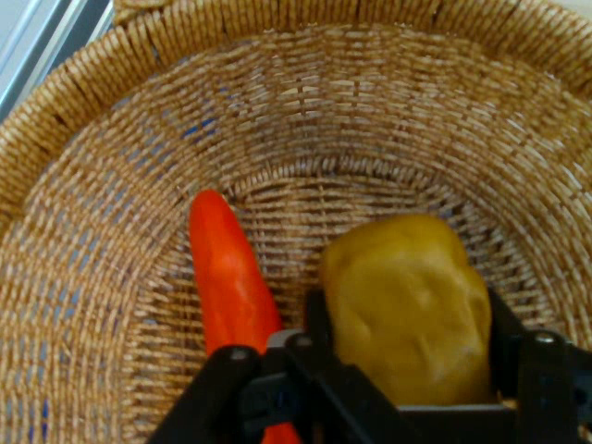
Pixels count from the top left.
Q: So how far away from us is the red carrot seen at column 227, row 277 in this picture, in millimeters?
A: 210 millimeters
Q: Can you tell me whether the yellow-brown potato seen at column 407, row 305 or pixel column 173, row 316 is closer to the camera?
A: The yellow-brown potato seen at column 407, row 305
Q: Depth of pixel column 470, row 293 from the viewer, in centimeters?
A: 16.4 centimeters
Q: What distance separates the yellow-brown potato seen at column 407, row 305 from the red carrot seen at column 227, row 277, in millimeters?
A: 74 millimeters
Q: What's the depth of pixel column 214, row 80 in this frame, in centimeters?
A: 21.3 centimeters
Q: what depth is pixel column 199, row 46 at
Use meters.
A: 0.199 meters
